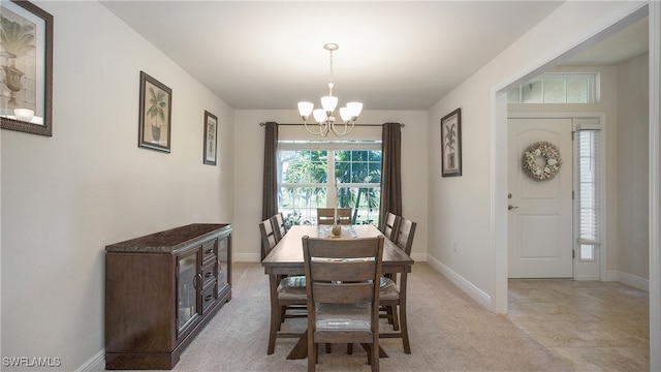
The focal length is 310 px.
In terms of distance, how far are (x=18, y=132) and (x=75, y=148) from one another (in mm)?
346

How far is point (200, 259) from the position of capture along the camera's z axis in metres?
2.50

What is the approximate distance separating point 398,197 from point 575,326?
2.64 metres

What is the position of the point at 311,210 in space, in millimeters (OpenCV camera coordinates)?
(-314, 398, 5133)

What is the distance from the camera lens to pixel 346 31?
242 cm

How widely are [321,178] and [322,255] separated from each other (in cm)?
347

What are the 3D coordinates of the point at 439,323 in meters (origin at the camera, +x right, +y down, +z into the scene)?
(0.95, 1.20, 2.73)

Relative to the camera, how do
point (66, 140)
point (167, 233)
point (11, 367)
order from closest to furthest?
point (11, 367) < point (66, 140) < point (167, 233)

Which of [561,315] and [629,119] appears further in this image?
[629,119]

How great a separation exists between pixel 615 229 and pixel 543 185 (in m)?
1.03

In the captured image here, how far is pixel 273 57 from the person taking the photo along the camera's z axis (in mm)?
2934

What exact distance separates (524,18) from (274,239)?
2662 mm

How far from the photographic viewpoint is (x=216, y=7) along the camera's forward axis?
2.11 m

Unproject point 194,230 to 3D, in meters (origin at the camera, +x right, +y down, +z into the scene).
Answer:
(-1.22, 0.40, 2.82)

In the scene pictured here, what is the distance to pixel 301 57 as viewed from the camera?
2922 millimetres

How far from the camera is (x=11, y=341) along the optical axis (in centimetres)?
151

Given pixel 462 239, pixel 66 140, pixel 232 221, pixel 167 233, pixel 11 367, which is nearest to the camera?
pixel 11 367

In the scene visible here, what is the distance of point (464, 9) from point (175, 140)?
2.75m

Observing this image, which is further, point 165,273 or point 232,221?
point 232,221

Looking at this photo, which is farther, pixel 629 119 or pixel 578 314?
pixel 629 119

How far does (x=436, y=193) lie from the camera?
467 centimetres

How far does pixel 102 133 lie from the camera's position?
209cm

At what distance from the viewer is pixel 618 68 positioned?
13.0 feet
